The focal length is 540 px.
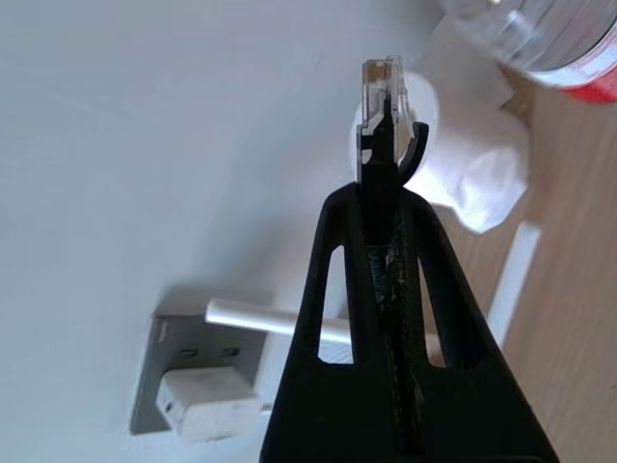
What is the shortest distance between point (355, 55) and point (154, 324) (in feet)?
0.818

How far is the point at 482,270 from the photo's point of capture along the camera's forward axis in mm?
406

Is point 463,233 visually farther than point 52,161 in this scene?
Yes

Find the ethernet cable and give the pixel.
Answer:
[383, 88]

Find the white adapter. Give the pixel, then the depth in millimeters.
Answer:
(207,405), 365 millimeters

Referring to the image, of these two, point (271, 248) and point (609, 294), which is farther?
point (271, 248)

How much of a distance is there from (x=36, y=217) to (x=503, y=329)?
1.048ft

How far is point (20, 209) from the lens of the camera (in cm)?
32.0

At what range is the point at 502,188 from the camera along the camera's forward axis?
1.227ft

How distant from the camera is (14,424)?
0.354 meters

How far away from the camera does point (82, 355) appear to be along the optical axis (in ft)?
1.197

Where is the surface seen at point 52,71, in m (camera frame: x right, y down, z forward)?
(-0.144, -0.091, 0.308)

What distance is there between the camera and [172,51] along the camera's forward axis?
339 millimetres

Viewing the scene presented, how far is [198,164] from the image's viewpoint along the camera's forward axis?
370mm

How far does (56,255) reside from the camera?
0.338m

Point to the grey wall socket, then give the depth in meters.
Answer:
(173,335), 0.389 meters

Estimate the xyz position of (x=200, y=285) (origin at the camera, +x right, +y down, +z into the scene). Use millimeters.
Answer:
(-78, 40, 397)

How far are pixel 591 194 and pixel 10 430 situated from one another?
1.339ft

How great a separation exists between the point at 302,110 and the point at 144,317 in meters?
0.188
